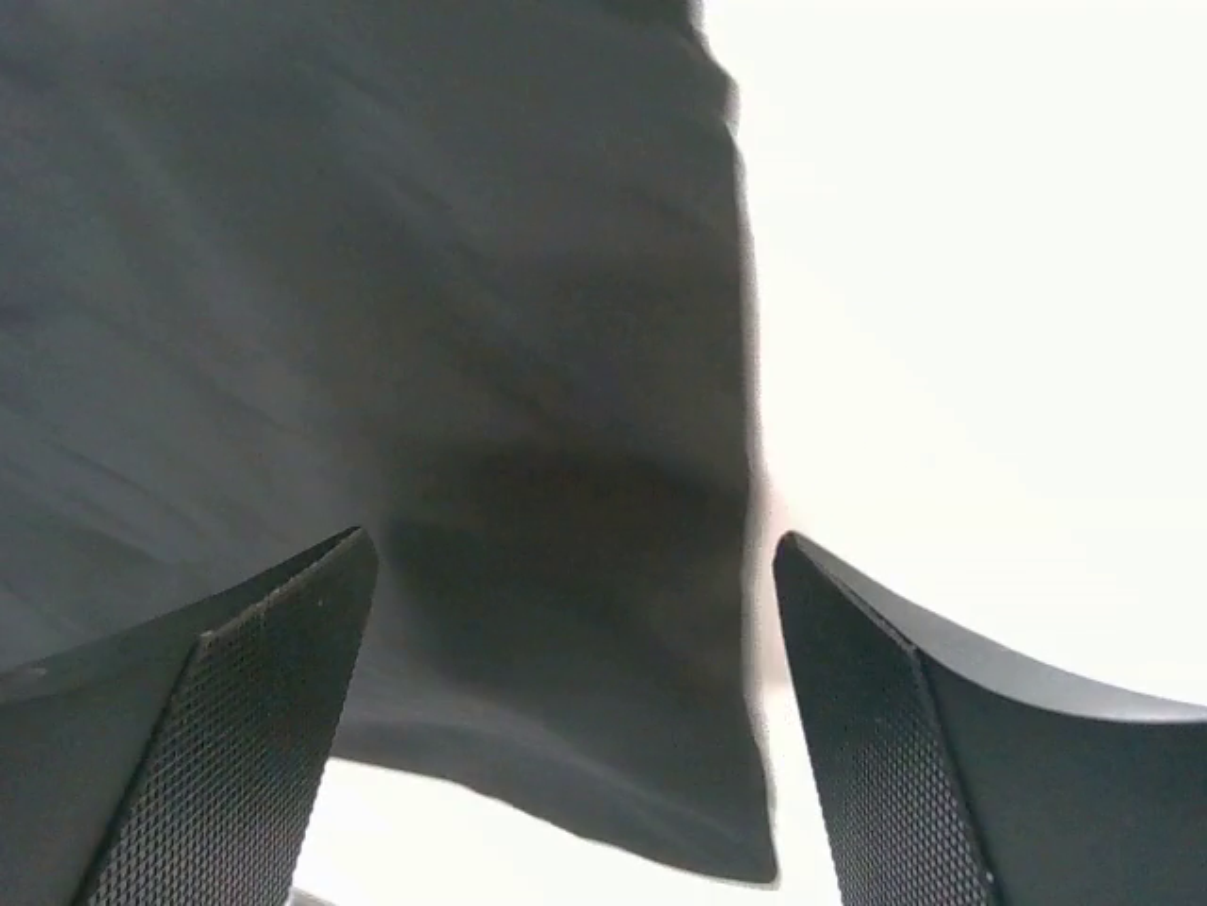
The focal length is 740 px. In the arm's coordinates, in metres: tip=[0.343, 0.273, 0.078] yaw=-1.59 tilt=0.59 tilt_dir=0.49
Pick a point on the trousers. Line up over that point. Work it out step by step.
Trousers: pixel (378, 340)
Going straight down, the gripper lands at: (639, 461)
Offset right in the image: about -0.071 m
Offset up in the image: about 0.029 m
Image right, in the arm's axes = (cos(yaw), sin(yaw)) = (cos(-1.59), sin(-1.59)) = (-0.019, -1.000)
Image up, in the arm's axes = (-sin(yaw), cos(yaw)) = (1.000, -0.019)
Move = offset right * image right + offset up * image up = -0.071 * (-0.019, -1.000) + 0.029 * (1.000, -0.019) = (0.030, 0.070) m
Goal = tip + move = (0.343, 0.273) + (0.030, 0.070) = (0.373, 0.343) m
Distance to move = sqrt(0.030^2 + 0.070^2) = 0.076 m
Lined up before the move (within 0.02 m)? 0.076 >= 0.02, so no
